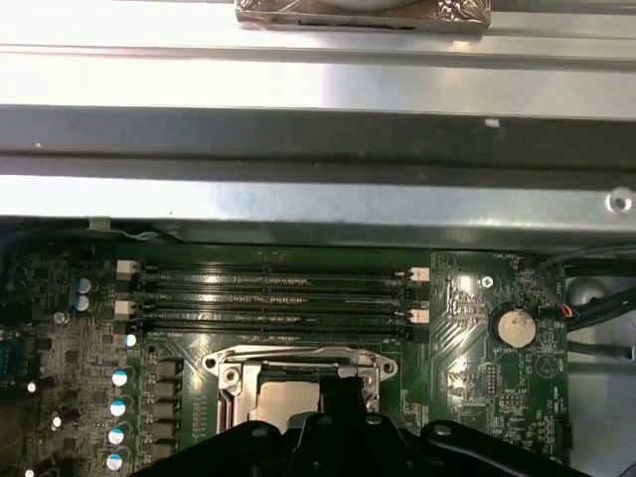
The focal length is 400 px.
Operator: Compared with the spot at (x=566, y=330), is the spot at (x=565, y=128) farther from the camera? Write 1 for yes and 0 for no.
Robot: 0
Operator: From where this photo was taken, how far away is the coin battery at (x=512, y=324), in centimeters?
Robot: ~20.4 cm.
Operator: Give me the range from the camera to the point at (x=286, y=399). Answer in centimeters.
Robot: ~19.9 cm.
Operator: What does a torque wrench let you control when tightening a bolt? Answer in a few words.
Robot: How tightly it's turned
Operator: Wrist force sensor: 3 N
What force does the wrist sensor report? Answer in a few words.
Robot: 3 newtons
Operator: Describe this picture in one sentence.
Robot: A black gripper reaches over a green circuit board inside an open metal computer case, with metal rails across the top.
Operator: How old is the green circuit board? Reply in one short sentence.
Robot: The photo can't show how old the board is.
Operator: Please compare the metal case wall at (x=318, y=199) and the spot at (x=191, y=369) and say which is nearer to the camera.
Robot: The metal case wall at (x=318, y=199).
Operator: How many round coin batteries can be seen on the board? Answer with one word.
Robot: One
